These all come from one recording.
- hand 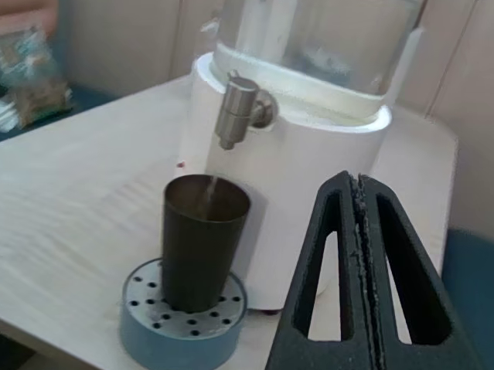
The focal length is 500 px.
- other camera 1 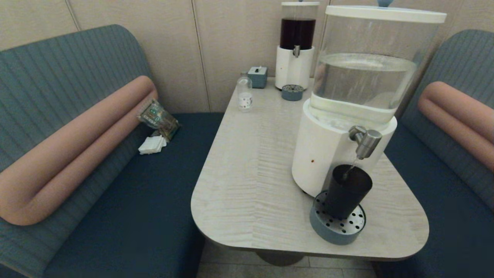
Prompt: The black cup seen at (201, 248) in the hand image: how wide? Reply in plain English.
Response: Side to side, the width of the black cup seen at (201, 248) in the hand image is about 6.6 cm.

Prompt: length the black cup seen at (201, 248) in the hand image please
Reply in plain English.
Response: In the real world, the longest dimension of the black cup seen at (201, 248) in the hand image is about 13.1 cm.

